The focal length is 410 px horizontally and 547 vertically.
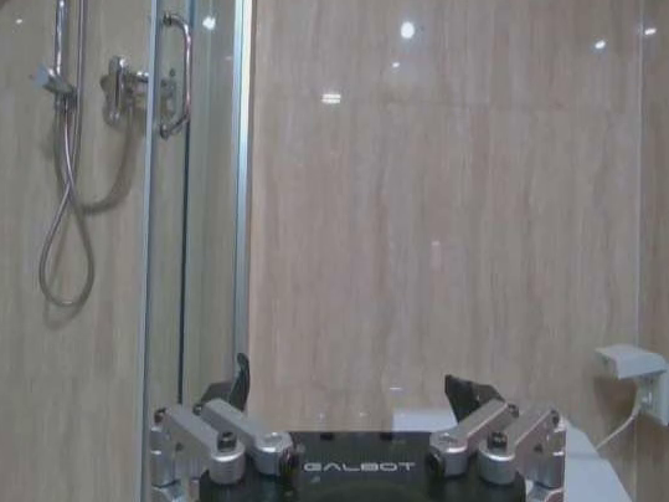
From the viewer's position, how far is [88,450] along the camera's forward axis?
97.7 cm

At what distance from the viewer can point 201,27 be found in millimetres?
772

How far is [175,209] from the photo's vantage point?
66.4cm

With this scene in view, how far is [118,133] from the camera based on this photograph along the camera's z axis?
103.2 cm

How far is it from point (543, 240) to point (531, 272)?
2.79 inches

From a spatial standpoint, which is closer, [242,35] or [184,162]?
[184,162]

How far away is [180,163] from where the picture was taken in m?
0.676

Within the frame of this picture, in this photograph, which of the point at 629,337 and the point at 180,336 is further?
the point at 629,337

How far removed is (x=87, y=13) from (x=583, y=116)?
51.75 inches

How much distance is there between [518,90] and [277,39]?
0.647m

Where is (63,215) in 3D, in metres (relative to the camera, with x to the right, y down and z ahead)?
(-0.688, -0.067, 1.010)

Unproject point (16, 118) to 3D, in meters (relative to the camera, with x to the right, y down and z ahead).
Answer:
(-0.816, -0.254, 1.022)

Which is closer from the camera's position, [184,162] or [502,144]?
[184,162]

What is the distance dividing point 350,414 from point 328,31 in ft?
2.438

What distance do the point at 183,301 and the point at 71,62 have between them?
2.304 feet

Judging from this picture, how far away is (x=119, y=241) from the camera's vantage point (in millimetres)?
1015

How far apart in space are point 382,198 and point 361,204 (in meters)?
0.057

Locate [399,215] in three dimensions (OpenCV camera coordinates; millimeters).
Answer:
(165, -69, 1051)

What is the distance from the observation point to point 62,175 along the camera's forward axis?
1010 millimetres

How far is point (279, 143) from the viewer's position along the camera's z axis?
104.9 cm

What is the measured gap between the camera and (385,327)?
102.5 centimetres
